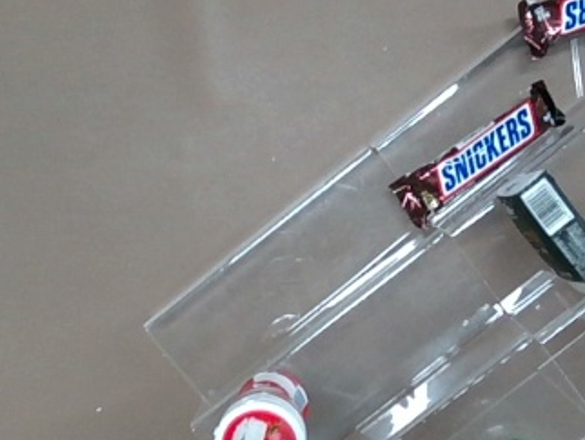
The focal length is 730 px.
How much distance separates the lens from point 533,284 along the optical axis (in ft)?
1.88

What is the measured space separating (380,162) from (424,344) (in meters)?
0.15

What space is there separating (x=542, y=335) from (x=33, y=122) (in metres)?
0.42

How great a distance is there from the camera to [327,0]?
0.58 metres

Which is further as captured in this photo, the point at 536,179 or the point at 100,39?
the point at 100,39

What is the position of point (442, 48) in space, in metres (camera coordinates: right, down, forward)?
(0.120, -0.138, 0.578)

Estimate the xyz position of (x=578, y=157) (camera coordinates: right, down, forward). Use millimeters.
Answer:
(233, -52, 573)

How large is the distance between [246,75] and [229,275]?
0.529 feet

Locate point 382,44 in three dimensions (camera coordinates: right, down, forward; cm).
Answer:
(7.2, -14.0, 58.2)

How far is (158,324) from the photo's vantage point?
0.60 meters

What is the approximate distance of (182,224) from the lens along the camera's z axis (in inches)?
23.51

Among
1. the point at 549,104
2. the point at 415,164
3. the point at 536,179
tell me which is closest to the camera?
the point at 536,179

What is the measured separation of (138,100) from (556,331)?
0.37 meters

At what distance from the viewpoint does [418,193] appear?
0.50m

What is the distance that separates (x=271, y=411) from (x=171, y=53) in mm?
312

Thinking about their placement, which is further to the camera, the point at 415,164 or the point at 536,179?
the point at 415,164

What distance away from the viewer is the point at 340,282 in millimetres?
584

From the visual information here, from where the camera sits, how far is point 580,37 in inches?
22.14

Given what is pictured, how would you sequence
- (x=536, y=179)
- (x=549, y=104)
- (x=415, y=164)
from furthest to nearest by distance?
(x=415, y=164), (x=549, y=104), (x=536, y=179)

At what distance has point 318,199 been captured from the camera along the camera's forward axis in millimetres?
585

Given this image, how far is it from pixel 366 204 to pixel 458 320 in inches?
4.83

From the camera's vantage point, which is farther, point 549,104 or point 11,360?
point 11,360

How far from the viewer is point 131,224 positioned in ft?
1.97
